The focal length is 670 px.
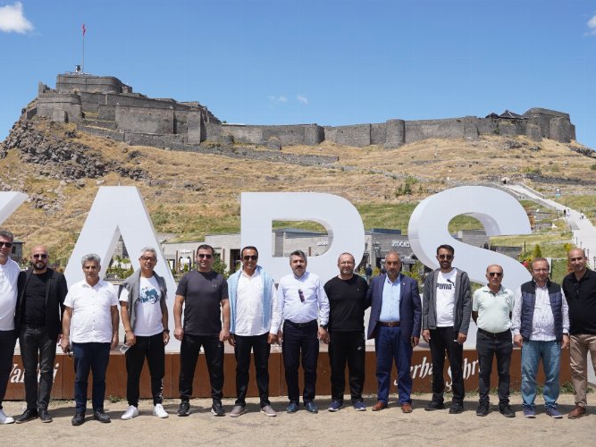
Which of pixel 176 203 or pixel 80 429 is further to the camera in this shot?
pixel 176 203

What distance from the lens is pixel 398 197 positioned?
53815 millimetres

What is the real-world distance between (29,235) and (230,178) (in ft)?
65.4

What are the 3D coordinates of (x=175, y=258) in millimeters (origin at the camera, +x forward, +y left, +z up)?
(34398, 6340, -1828)

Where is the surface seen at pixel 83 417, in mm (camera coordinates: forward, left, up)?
(5768, 1865, -1683)

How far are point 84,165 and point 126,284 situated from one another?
60404 mm

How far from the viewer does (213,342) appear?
19.8 feet

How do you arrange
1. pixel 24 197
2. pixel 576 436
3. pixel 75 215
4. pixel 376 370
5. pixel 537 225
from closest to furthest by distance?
pixel 576 436, pixel 376 370, pixel 24 197, pixel 537 225, pixel 75 215

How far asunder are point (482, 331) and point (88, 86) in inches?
2964

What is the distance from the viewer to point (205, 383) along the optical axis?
680 centimetres

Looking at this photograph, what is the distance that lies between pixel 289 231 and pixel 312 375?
25.7 meters

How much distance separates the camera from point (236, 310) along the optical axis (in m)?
6.11

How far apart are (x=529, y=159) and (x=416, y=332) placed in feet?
226

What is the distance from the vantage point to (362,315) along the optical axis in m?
6.28

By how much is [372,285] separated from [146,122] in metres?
69.4

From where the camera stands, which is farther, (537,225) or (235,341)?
(537,225)

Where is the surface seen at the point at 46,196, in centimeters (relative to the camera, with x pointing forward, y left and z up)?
(5847, 2215, 240)

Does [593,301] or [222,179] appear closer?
[593,301]

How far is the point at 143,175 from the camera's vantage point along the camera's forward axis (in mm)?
63304

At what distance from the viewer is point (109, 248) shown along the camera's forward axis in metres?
7.50

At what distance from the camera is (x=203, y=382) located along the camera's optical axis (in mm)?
6802

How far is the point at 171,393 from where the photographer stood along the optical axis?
6829 mm

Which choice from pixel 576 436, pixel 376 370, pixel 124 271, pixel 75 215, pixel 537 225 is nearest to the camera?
pixel 576 436
